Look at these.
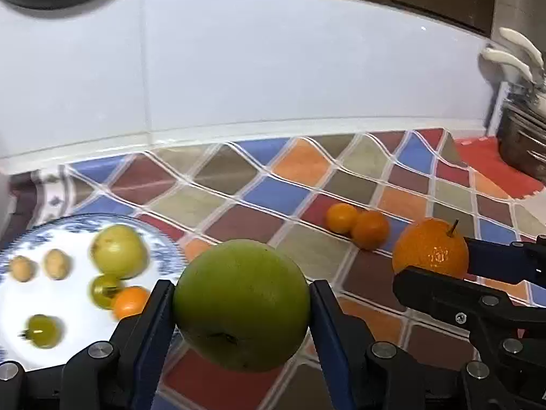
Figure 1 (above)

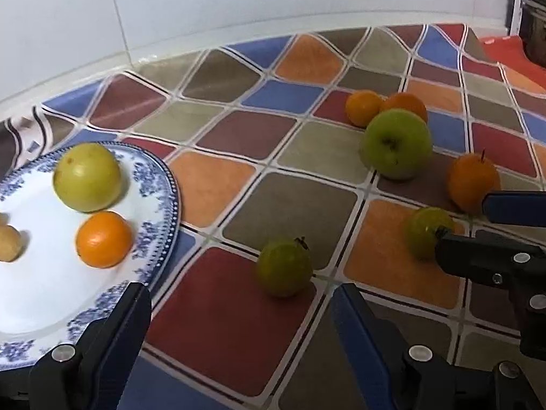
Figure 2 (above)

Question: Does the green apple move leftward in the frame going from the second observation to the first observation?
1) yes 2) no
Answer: 1

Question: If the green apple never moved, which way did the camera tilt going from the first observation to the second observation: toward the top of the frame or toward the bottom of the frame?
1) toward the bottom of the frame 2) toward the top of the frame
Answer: 1

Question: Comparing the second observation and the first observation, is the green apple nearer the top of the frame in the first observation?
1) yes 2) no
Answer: 2

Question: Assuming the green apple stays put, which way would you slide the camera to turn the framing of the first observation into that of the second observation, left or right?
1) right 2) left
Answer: 2

